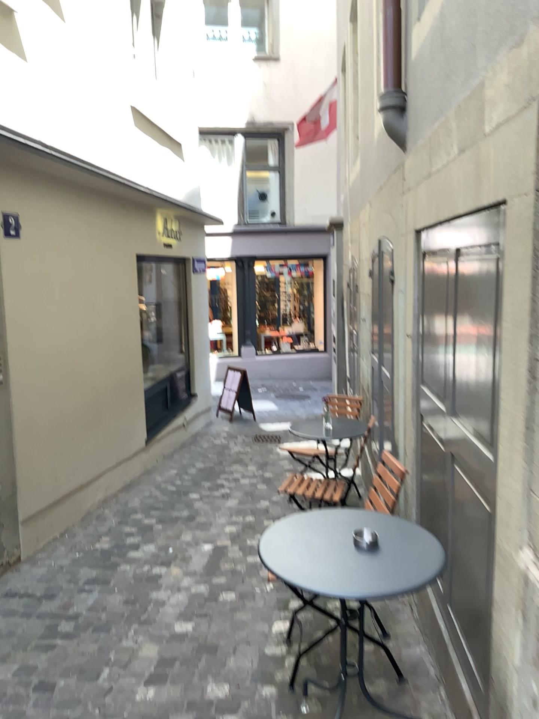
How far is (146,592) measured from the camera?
3359 mm

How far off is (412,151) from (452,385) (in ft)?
3.86

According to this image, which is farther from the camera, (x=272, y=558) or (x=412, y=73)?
(x=412, y=73)

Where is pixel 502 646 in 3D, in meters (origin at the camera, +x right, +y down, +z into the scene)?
(0.59, 0.73, 1.53)

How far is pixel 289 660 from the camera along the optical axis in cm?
262

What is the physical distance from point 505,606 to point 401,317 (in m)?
1.80

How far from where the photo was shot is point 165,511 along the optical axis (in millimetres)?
4801

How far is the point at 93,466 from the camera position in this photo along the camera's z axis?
4832mm

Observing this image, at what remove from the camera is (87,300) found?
15.7 feet

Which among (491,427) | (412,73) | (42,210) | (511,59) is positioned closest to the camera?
(511,59)

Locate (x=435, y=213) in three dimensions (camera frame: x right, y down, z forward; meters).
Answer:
(0.63, -0.55, 2.31)

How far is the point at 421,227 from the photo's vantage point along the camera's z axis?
2594 mm

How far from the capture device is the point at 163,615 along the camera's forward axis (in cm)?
310

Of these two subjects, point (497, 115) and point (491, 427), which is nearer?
point (497, 115)

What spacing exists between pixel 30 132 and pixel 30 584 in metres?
2.73

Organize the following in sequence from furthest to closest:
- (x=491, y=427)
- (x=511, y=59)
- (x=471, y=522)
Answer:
1. (x=471, y=522)
2. (x=491, y=427)
3. (x=511, y=59)

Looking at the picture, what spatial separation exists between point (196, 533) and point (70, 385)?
1.43 metres

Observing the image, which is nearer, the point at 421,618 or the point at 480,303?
the point at 480,303

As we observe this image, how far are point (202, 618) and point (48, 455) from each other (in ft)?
5.56

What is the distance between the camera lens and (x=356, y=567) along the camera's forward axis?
5.86 feet

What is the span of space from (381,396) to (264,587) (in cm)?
181

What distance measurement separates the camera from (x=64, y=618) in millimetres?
3072

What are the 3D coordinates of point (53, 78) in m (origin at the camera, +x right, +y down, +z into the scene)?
(-1.53, -1.96, 4.23)
